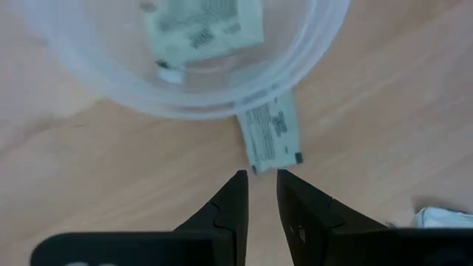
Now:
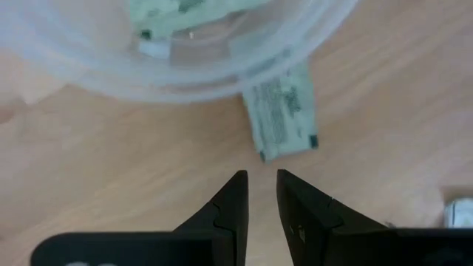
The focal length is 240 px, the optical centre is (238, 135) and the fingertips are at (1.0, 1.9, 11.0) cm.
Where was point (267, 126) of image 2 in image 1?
[258, 144]
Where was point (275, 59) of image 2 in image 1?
[265, 90]
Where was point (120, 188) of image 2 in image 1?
[128, 196]
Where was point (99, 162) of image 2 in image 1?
[113, 171]
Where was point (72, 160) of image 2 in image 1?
[91, 169]
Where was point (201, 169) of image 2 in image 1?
[198, 181]
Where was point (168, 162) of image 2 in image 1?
[170, 175]
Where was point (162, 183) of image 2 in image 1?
[163, 193]
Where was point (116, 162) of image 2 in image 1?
[127, 172]
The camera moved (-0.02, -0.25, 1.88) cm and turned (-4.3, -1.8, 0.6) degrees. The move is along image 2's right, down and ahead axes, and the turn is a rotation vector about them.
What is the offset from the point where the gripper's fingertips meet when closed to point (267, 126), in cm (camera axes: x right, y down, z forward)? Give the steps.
Same point in image 1: (258, 144)
Lens distortion: small
With the camera's turn undone = (258, 144) rotated by (4.3, 1.8, -0.6) degrees = (266, 126)
Parallax in x = 266 - 267 = -1 px, too small to triangulate
Estimated depth ≈ 11.8 cm
Right of the camera = (x - centre x) · depth / focal length = (267 - 238) · 11.8 / 240 = 1.4 cm
Down from the camera = (y - centre y) · depth / focal length = (126 - 135) · 11.8 / 240 = -0.4 cm
Offset = (right, down, depth) - fingertips = (1.4, -0.4, 11.8) - (1.0, 1.9, 11.0) = (0.4, -2.3, 0.8) cm
Would closing now pinch that exact spot? no
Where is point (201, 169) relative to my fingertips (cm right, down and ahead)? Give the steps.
Same point in image 1: (198, 181)
Lens distortion: small
With the camera's turn undone = (198, 181) rotated by (4.3, 1.8, -0.6) degrees = (207, 163)
Parallax in x = 207 - 201 = 6 px, too small to triangulate
Estimated depth ≈ 12.2 cm
Right of the camera = (x - centre x) · depth / focal length = (201 - 238) · 12.2 / 240 = -1.9 cm
Down from the camera = (y - centre y) · depth / focal length = (169 - 135) · 12.2 / 240 = 1.7 cm
Offset = (right, down, depth) - fingertips = (-1.9, 1.7, 12.2) - (1.0, 1.9, 11.0) = (-2.9, -0.2, 1.2) cm
Would closing now pinch that exact spot? maybe
